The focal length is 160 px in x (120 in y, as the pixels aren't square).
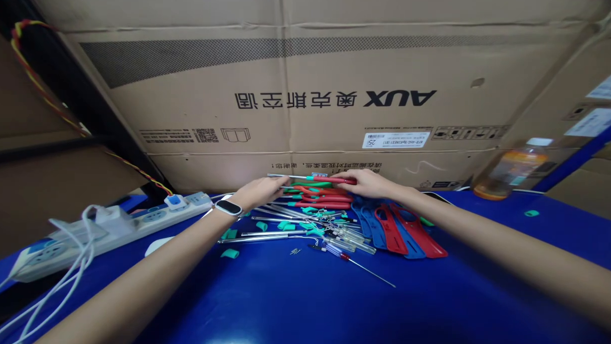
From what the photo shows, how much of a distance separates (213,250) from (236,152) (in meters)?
0.272

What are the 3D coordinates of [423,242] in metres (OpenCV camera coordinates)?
(0.218, 0.171, 0.295)

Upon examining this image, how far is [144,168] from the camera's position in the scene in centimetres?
43.3

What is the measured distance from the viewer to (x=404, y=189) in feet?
0.940

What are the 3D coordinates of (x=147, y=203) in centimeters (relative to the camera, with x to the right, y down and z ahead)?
(-46.0, 12.2, 46.5)

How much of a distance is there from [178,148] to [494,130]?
0.726 metres

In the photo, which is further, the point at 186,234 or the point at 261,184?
the point at 261,184

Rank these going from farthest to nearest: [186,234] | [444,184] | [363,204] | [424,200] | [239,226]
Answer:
[444,184] → [363,204] → [239,226] → [424,200] → [186,234]

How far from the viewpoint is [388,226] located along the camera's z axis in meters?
0.320

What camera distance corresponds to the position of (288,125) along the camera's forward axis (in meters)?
0.352

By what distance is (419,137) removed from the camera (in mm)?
370

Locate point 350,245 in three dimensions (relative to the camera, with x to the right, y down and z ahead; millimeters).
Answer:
(84, 182, 299)

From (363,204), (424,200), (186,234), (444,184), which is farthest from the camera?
(444,184)

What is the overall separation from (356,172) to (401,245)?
0.619 feet

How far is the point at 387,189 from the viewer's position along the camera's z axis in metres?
0.298

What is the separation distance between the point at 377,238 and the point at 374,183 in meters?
0.139

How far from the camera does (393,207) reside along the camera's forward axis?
37.7 centimetres

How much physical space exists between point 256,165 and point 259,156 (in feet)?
0.121

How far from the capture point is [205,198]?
16.11 inches

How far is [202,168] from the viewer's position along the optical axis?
0.424 metres

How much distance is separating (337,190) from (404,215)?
16.8 centimetres

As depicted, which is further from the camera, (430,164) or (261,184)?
(430,164)
